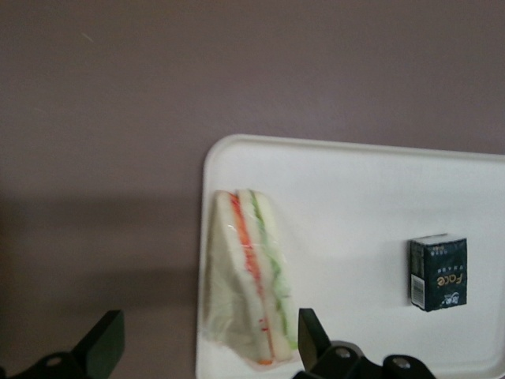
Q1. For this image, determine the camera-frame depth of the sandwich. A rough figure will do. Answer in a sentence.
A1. Measured from the camera, the sandwich is 9 inches away.

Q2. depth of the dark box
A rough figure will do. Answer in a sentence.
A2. The camera is separated from the dark box by 12 inches.

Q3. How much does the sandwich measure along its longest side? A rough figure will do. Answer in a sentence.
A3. At full length, the sandwich measures close to 6 inches.

